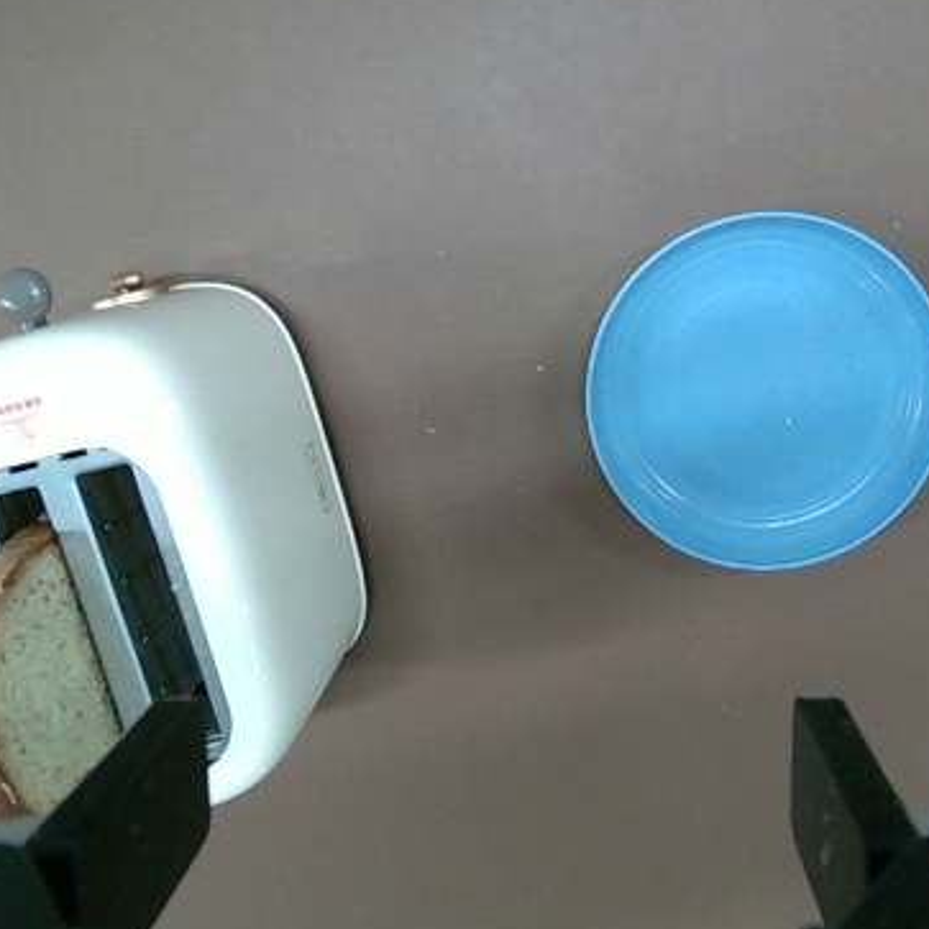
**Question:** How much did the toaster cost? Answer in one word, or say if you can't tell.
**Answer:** Unknown

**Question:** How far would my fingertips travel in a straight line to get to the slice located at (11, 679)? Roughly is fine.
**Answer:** 297 millimeters

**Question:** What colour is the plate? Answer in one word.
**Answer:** Blue

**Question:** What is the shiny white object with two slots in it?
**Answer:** A toaster

